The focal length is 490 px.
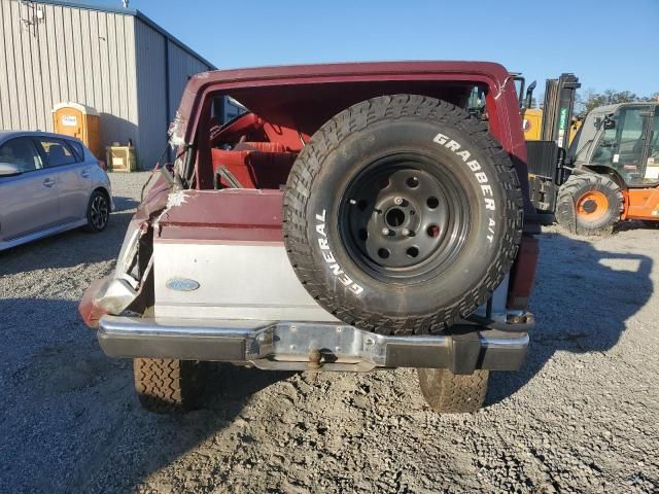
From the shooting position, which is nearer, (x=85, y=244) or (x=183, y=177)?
(x=183, y=177)

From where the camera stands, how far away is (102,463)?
2.47m

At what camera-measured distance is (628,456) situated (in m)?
2.67

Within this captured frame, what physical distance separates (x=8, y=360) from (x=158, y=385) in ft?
5.12

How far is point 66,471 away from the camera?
243 centimetres

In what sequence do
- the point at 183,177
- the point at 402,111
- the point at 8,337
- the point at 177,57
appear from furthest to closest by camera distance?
the point at 177,57
the point at 8,337
the point at 183,177
the point at 402,111

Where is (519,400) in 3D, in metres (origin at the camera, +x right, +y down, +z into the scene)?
(1.26, 1.02, 3.22)

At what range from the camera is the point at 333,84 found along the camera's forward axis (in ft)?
8.73

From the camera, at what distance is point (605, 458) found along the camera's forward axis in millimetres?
2648

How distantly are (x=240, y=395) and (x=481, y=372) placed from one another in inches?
59.2

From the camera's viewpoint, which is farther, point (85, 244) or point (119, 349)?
point (85, 244)

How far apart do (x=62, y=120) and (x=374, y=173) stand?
17.2 meters

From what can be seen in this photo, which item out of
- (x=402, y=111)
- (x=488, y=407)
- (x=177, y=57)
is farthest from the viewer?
(x=177, y=57)

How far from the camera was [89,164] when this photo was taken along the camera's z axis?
25.2ft

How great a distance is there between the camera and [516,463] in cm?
258

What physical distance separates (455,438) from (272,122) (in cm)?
261

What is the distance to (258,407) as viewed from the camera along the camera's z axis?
3018 millimetres

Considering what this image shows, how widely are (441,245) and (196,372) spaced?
163cm

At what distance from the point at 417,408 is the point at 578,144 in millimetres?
9689

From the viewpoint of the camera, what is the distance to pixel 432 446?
2699mm

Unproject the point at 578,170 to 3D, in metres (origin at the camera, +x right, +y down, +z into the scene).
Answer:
(5.02, -1.55, 9.84)

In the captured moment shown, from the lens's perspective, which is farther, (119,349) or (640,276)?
(640,276)

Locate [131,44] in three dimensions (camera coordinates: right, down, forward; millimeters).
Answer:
(-6994, -7139, 17219)
